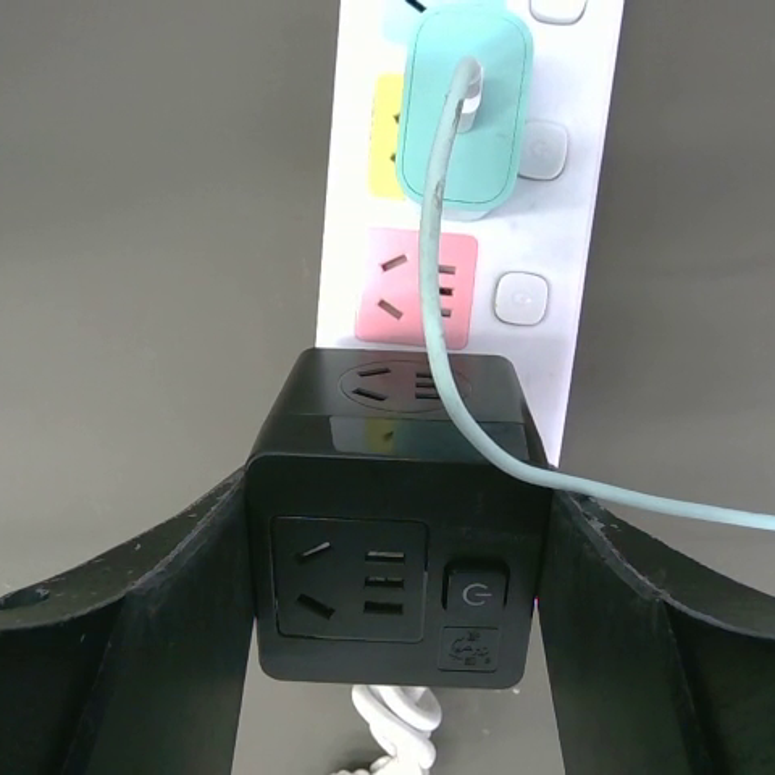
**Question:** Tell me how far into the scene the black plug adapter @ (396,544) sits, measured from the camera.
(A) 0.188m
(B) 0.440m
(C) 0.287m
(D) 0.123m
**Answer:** (D)

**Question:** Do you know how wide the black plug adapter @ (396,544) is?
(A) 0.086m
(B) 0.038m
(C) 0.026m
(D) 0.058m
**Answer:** (D)

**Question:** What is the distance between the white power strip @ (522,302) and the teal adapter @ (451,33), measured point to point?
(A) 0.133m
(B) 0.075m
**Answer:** (B)

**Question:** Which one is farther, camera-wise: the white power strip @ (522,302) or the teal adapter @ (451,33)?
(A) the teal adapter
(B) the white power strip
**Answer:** (B)

